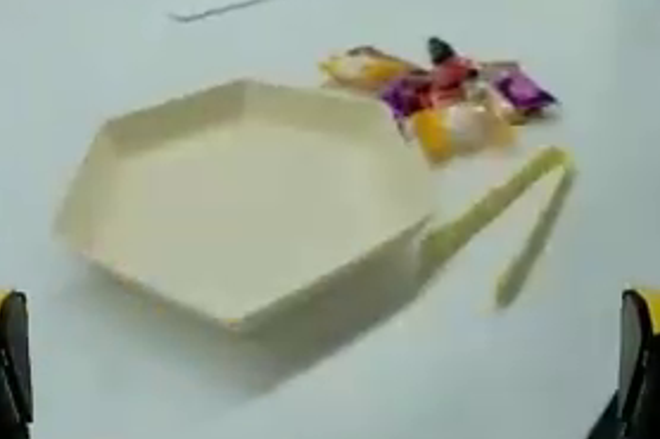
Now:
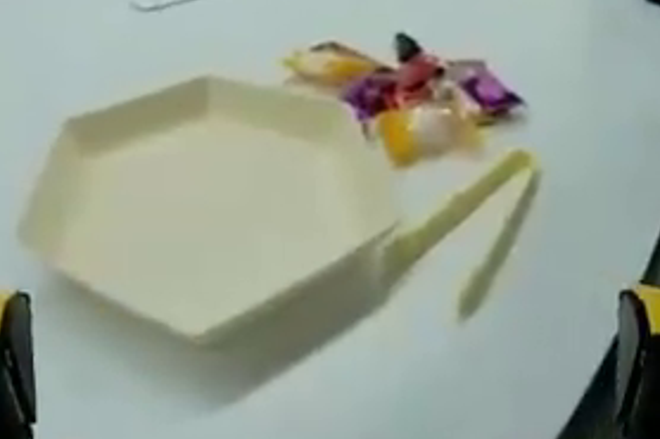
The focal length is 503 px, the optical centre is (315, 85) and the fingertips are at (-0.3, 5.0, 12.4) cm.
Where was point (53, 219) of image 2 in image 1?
[89, 214]
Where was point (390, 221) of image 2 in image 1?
[423, 215]
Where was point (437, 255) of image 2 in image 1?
[472, 248]
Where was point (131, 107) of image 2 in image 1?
[169, 110]
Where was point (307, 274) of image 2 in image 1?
[341, 264]
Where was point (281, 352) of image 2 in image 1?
[316, 342]
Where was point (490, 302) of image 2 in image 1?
[526, 293]
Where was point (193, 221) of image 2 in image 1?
[230, 217]
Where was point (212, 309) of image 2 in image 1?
[247, 298]
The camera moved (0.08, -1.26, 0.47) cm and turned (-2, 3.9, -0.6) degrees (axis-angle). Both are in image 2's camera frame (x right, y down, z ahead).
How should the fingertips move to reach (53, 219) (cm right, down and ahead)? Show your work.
Match in image 1: (89, 214)
Lens distortion: too large to triangulate
Depth ≈ 25.4 cm
Right of the camera ≈ -15.1 cm
Down from the camera ≈ 7.7 cm
From the fingertips = (right, down, depth) - fingertips = (-15.1, 7.7, 25.4) - (-0.3, 5.0, 12.4) = (-14.8, 2.7, 13.0) cm
Between the fingers? no
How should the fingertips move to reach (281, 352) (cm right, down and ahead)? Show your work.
Match in image 1: (316, 342)
Lens distortion: too large to triangulate
Depth ≈ 20.9 cm
Right of the camera ≈ -1.6 cm
Down from the camera ≈ 12.4 cm
From the fingertips = (right, down, depth) - fingertips = (-1.6, 12.4, 20.9) - (-0.3, 5.0, 12.4) = (-1.3, 7.4, 8.5) cm
Between the fingers? no
